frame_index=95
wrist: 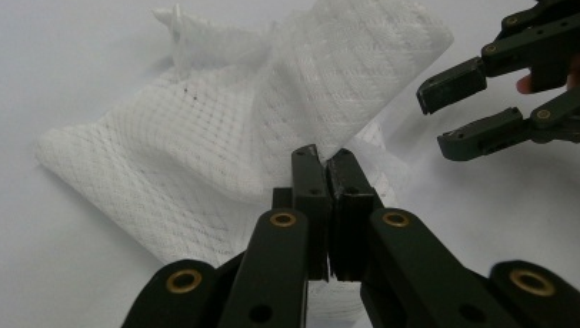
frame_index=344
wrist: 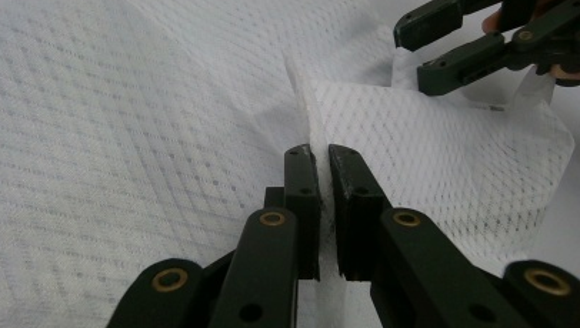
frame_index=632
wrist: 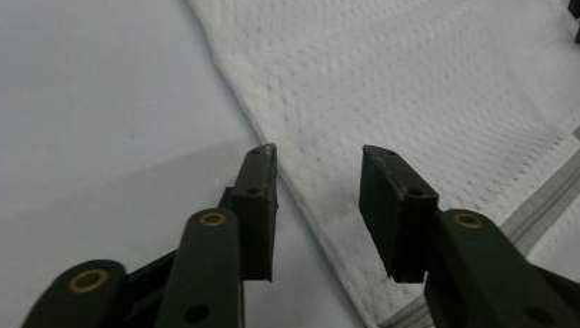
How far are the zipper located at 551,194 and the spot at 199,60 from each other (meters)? 0.202
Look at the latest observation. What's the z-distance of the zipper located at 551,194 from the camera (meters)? 0.177
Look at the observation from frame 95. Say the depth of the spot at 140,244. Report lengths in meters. 0.152
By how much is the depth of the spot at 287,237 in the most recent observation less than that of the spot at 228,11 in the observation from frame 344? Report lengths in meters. 0.058
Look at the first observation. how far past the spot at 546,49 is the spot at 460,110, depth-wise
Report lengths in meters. 0.077
